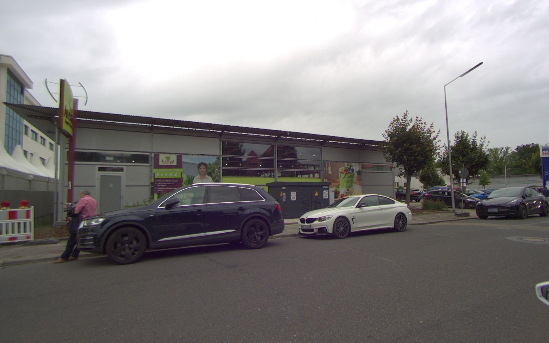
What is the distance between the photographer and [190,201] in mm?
8338

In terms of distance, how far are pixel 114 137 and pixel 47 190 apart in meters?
13.2

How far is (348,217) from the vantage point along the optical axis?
9.11m

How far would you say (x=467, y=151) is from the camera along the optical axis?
24.9 metres

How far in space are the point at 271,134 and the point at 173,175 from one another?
6.53m

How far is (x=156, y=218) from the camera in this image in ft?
20.5

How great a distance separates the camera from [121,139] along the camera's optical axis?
47.0 feet

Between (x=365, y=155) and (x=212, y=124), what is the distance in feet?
41.5

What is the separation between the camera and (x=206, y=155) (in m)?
16.2

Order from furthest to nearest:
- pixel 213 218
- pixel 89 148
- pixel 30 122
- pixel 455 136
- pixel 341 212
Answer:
pixel 455 136 → pixel 30 122 → pixel 89 148 → pixel 341 212 → pixel 213 218

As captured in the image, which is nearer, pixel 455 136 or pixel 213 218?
pixel 213 218

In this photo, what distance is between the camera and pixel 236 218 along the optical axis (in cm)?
719

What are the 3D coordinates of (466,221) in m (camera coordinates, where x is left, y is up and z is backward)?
(-7.94, -1.94, -11.75)

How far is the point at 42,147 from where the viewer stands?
4661cm

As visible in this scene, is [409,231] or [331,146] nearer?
[409,231]

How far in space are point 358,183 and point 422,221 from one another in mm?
9070

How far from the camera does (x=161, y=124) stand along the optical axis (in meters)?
15.0

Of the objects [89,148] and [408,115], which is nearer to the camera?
[89,148]

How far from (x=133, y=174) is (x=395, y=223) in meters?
12.5

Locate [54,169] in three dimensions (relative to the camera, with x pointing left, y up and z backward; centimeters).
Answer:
(1029, 19, -1303)

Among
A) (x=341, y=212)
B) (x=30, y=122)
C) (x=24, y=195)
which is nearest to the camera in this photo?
(x=341, y=212)

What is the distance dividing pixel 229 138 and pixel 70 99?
8.02 metres

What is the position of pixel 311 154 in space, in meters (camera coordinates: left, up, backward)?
(-2.92, 1.54, -23.83)
